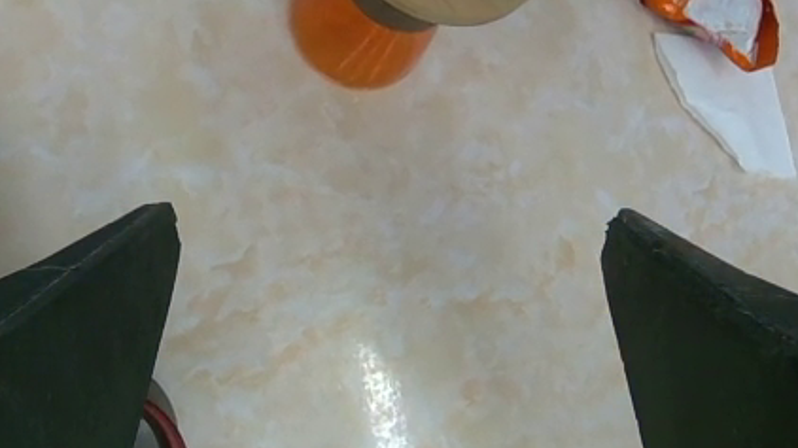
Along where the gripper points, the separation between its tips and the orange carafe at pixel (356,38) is 0.226 m.
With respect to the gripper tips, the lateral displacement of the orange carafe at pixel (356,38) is 0.017 m to the left.
